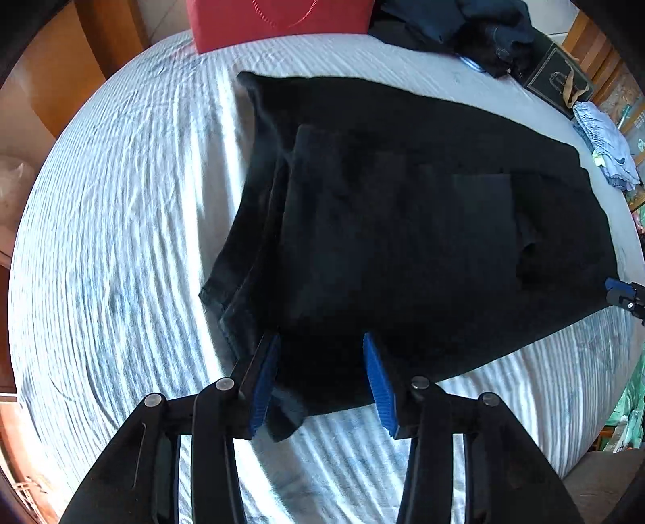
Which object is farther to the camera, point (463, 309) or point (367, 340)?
point (463, 309)

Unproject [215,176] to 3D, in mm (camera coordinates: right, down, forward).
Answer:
(-77, -70, 164)

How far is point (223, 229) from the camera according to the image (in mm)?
152

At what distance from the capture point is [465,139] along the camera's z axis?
18.3 centimetres

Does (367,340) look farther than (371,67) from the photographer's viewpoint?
No

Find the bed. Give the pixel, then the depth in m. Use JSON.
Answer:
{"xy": [120, 225], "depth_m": 0.150}

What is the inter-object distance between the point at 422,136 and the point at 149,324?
257 millimetres

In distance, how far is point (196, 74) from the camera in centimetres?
21.6

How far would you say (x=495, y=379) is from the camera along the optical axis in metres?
0.132

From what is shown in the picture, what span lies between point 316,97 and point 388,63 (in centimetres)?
16.1

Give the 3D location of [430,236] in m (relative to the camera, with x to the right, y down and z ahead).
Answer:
(0.072, -0.022, 0.148)

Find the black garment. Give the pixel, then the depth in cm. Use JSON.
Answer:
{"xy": [403, 241], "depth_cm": 14.6}

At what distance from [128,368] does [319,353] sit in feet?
0.436

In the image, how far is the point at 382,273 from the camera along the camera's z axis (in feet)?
0.463

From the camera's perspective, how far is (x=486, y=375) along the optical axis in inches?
5.24

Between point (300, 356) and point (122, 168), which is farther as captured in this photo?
point (122, 168)

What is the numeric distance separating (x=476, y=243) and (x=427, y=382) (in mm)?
118

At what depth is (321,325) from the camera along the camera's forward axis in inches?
5.26

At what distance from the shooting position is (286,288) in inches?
5.47
